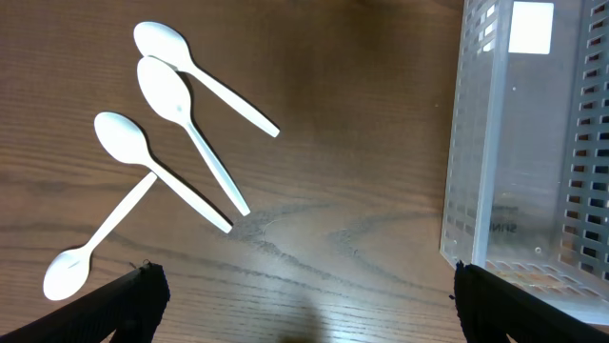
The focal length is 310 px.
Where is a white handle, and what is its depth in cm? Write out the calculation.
Pixel: (216, 168)
Edge pixels: (187, 125), (248, 214)
Size in the image = √((248 - 187)² + (214 - 125)²) = 108 px
Real size ≈ 10.1 cm
Distance from the camera = focal length · real size / size in the image = 310 · 10.1 / 108 = 29.0 cm
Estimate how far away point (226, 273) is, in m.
0.30
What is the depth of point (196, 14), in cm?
28.6
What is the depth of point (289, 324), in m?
0.30
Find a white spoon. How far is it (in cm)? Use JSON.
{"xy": [67, 274], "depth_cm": 29.9}
